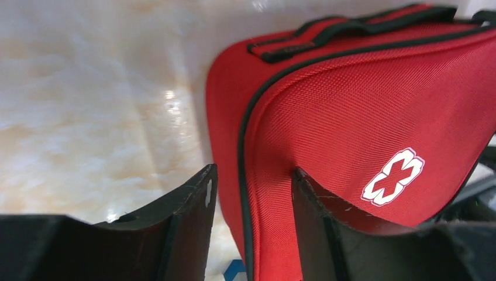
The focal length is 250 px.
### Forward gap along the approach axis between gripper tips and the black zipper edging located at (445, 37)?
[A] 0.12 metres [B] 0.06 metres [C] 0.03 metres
[B] 0.06 metres

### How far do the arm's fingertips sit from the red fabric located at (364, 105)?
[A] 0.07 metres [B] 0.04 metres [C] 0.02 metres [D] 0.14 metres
[A] 0.07 metres

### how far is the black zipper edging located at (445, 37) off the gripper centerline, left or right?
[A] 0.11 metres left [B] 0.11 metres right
[B] 0.11 metres right

